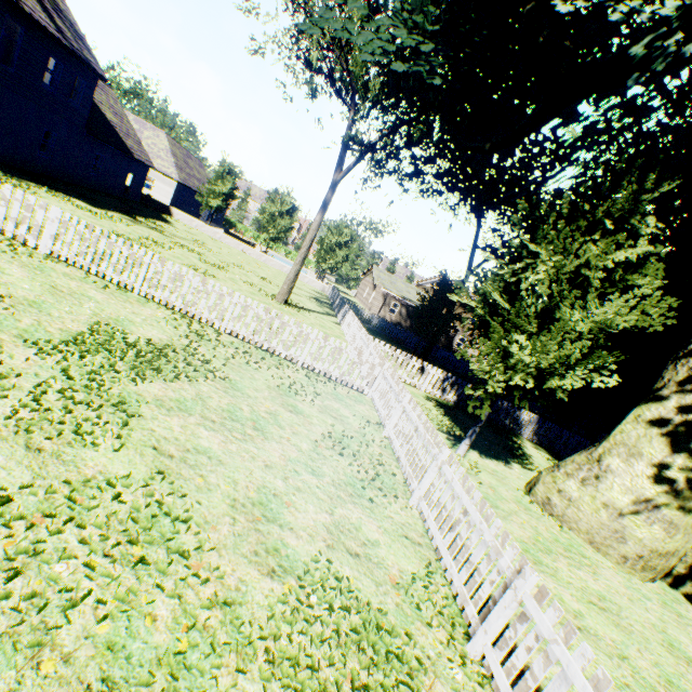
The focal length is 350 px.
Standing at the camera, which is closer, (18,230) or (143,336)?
(143,336)

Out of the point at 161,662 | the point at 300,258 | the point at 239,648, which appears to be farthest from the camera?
the point at 300,258

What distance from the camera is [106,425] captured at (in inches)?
183

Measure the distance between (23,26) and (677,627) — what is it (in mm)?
31393

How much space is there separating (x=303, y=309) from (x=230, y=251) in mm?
14958

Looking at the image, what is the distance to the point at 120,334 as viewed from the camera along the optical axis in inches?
278

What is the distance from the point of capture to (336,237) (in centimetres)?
3862

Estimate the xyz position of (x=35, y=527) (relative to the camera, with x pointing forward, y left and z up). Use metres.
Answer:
(3.11, 2.80, -1.63)

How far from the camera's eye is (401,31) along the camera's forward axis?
11922 millimetres

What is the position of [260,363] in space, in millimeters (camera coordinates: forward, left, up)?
(9398, 2335, -485)

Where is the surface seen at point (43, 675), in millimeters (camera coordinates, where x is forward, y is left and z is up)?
(2316, 2023, -2204)

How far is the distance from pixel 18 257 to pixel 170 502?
8.15 metres

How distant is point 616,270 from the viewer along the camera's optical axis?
8406 mm

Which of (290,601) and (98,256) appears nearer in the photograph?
(290,601)

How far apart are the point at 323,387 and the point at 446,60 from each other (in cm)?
1137

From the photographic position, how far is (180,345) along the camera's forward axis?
8.05 m

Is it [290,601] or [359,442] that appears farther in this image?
[359,442]

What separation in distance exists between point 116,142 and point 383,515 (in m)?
32.8

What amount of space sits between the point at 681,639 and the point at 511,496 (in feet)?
12.0

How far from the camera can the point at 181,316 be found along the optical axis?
32.3 ft

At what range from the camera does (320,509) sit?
16.9 feet

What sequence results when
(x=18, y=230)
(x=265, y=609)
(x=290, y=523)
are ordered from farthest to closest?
1. (x=18, y=230)
2. (x=290, y=523)
3. (x=265, y=609)

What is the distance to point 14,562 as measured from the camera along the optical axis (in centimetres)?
280
